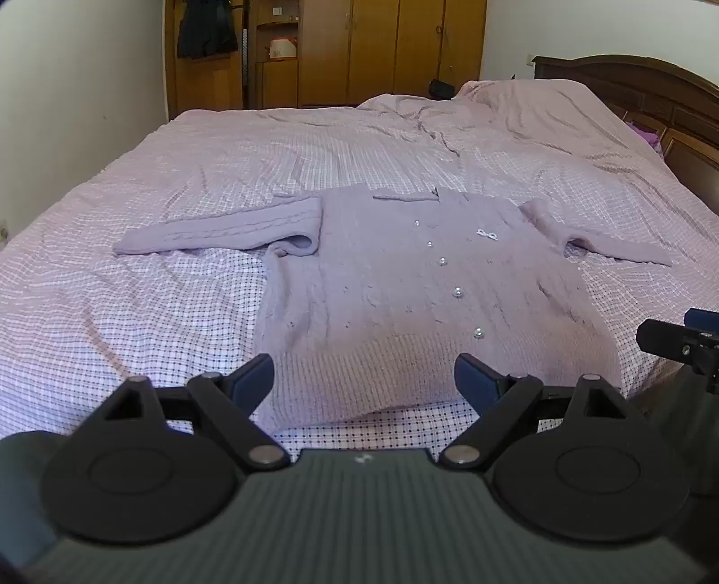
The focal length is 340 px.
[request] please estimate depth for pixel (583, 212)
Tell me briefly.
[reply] Its depth is about 64.5 cm.
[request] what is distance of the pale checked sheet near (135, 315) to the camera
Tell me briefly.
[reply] Depth: 31.1 cm.
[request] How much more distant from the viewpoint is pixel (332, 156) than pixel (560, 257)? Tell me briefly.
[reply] Estimated 30.7 cm.
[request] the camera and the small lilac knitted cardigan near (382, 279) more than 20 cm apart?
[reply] Yes.
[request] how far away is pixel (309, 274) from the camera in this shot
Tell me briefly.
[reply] 39.3 cm from the camera.
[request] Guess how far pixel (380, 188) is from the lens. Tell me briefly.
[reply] It's 62.4 cm away.
